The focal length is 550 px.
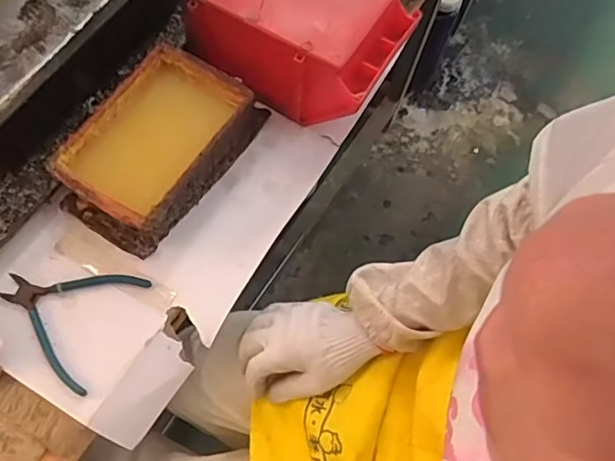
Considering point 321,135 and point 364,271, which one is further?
point 321,135

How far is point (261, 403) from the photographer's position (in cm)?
59.4

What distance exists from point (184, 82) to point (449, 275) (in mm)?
362

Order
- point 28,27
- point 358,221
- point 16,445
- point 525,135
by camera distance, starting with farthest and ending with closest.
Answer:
1. point 525,135
2. point 358,221
3. point 28,27
4. point 16,445

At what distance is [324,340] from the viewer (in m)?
0.550

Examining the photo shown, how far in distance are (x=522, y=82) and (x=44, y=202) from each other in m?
1.556

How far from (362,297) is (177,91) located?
312 mm

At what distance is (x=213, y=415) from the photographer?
63.4 centimetres

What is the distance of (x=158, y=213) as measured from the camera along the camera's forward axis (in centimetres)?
54.6

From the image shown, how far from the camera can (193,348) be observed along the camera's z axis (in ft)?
2.001

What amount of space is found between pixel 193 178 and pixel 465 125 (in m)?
1.268

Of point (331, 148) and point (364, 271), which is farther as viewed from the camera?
point (331, 148)

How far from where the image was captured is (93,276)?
576 mm

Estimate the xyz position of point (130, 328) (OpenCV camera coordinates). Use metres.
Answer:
(-0.182, 0.101, 0.560)

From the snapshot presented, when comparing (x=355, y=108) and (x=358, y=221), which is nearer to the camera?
(x=355, y=108)

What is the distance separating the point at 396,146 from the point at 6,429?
130.0cm

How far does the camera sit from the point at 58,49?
0.593m

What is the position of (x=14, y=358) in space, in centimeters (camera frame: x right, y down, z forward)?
(-29.0, 12.7, 53.4)

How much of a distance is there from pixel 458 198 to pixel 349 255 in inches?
13.82

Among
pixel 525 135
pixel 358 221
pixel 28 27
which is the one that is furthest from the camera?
pixel 525 135

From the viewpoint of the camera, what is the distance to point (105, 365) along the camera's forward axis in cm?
54.2

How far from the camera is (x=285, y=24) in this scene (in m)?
0.585

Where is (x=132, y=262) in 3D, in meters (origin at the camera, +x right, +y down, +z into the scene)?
(-0.188, 0.034, 0.586)
